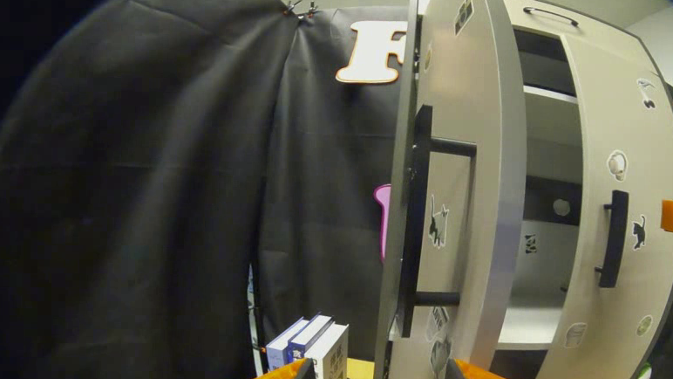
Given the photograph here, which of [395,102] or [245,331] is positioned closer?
[245,331]

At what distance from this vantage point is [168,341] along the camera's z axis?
40.2cm

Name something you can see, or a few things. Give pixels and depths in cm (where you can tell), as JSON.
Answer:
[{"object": "lit shelf", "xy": [530, 325], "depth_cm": 34.4}, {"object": "cabinet", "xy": [543, 16]}]

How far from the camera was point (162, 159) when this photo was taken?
0.450 m

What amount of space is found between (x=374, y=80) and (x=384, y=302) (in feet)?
2.065

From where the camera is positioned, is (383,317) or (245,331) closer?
(383,317)

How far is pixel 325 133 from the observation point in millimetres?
764

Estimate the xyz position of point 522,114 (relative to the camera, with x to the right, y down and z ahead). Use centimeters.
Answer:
(8.5, -4.6, 10.9)

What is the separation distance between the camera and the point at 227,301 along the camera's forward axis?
1.870 ft

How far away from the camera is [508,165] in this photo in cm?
10.8

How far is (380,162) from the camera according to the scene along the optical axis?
2.354 feet

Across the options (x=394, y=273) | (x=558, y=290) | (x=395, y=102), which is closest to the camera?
(x=394, y=273)

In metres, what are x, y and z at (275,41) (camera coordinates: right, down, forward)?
(-0.206, -0.522, 0.733)

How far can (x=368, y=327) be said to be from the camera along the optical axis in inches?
26.96

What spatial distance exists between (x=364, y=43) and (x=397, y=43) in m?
0.096

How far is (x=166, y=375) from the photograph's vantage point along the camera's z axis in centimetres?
36.8

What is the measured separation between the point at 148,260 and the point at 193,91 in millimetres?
379

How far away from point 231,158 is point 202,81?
0.217 m
